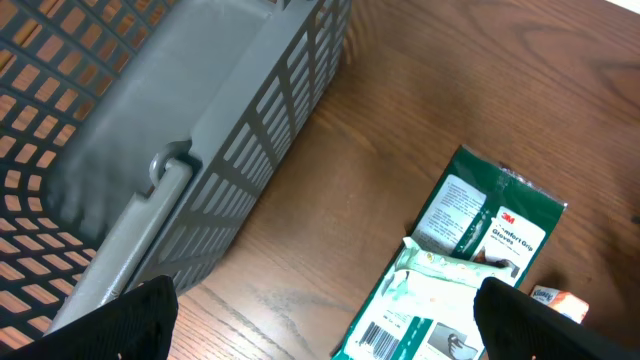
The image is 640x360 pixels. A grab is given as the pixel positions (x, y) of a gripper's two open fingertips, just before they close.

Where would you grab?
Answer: [[435, 329], [456, 249]]

